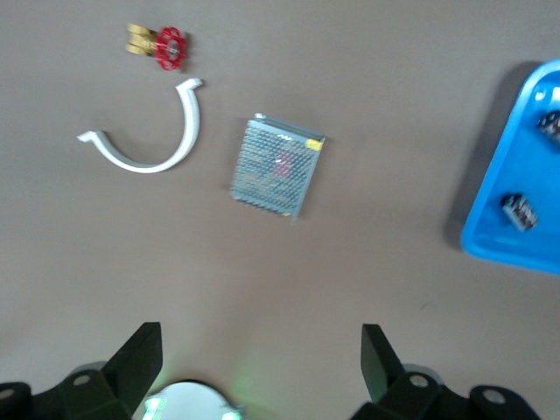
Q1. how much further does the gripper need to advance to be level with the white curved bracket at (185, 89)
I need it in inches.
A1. 11.9 in

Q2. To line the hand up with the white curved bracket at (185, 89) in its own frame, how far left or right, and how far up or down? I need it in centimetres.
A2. 11.9 cm to the left, 20.1 cm up

